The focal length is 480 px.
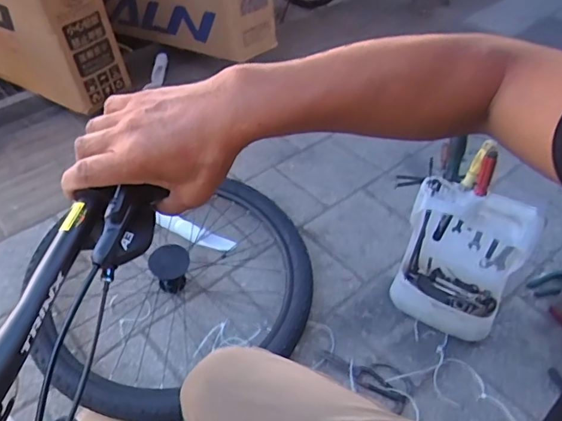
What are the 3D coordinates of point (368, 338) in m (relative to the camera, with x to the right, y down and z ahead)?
(0.199, 0.291, 1.101)

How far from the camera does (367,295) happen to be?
4.049 ft

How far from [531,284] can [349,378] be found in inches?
25.72

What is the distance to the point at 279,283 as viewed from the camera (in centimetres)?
116.1

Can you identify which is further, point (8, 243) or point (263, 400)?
point (8, 243)

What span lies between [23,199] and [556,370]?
145.5cm

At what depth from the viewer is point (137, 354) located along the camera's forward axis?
1.022m

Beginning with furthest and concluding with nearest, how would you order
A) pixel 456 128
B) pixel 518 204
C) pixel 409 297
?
pixel 409 297 > pixel 518 204 > pixel 456 128

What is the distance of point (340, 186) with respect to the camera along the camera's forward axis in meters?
1.409

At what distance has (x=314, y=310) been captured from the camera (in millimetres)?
1188

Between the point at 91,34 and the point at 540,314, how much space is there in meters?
1.497

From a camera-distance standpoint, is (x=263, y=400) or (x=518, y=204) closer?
(x=263, y=400)

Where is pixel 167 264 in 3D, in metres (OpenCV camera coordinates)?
(-0.252, 0.119, 1.057)

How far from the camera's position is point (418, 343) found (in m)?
1.127

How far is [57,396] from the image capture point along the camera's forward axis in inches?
36.19

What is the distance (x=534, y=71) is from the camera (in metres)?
0.389

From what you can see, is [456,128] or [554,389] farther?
[554,389]

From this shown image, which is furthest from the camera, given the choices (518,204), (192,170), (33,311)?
(518,204)

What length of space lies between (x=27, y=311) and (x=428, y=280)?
1.068 meters

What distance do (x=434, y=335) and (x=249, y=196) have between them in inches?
22.24

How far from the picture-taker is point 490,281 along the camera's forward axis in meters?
1.207

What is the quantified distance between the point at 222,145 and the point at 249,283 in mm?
811

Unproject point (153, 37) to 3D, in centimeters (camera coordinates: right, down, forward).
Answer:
(-55.2, -74.7, 205.4)
